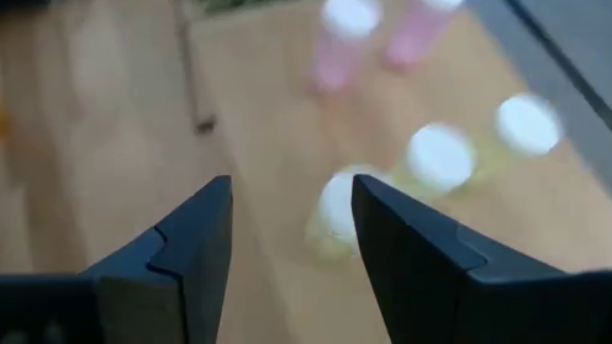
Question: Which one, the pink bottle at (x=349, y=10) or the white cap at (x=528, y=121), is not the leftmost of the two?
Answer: The white cap.

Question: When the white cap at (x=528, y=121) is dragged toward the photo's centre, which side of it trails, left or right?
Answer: Right.

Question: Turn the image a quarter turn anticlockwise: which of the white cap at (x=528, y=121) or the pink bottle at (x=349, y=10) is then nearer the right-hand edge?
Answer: The white cap.

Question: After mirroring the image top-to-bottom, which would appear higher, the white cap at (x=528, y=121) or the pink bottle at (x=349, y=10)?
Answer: The white cap.

